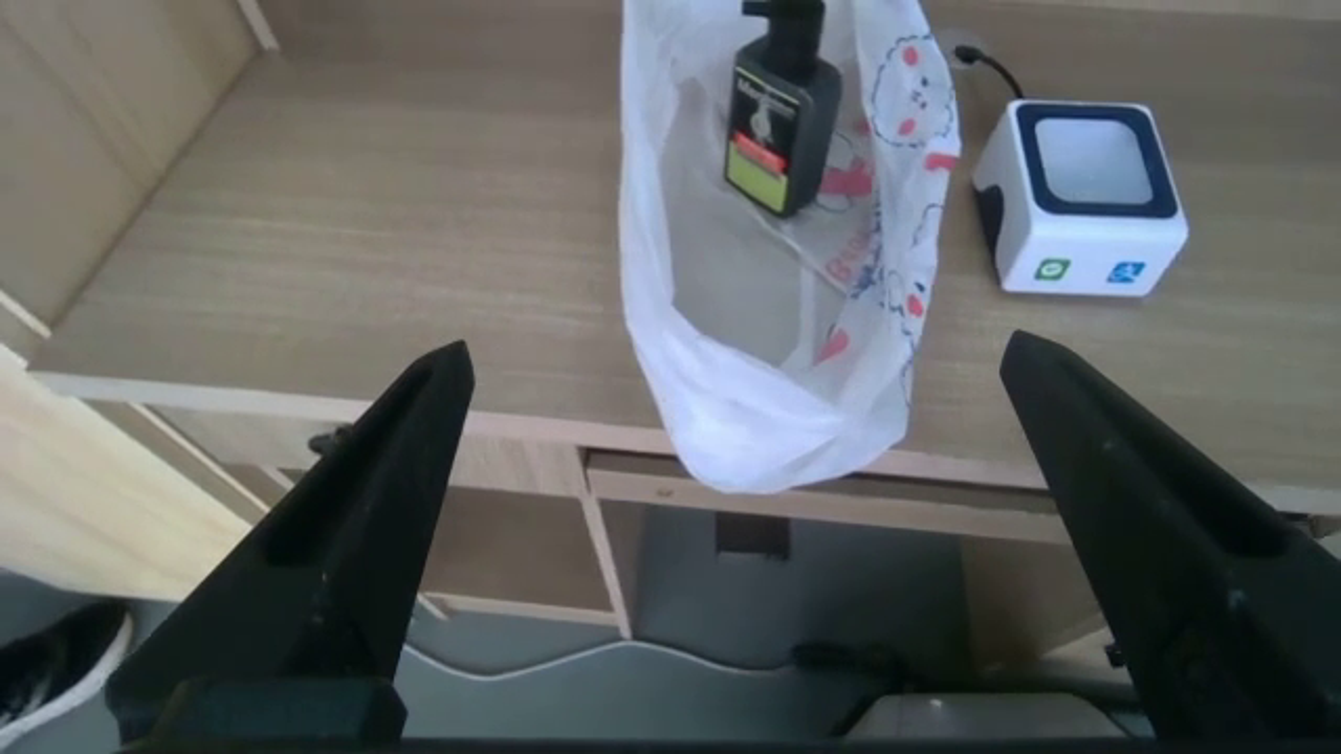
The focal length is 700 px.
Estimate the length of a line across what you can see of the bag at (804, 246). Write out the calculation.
Real size ≈ 15.8 cm
Edge pixels: (621, 246), (935, 246)
Size in pixels = 935 - 621 = 314 px
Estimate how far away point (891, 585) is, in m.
1.05
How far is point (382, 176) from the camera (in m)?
0.49
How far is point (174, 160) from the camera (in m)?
0.50
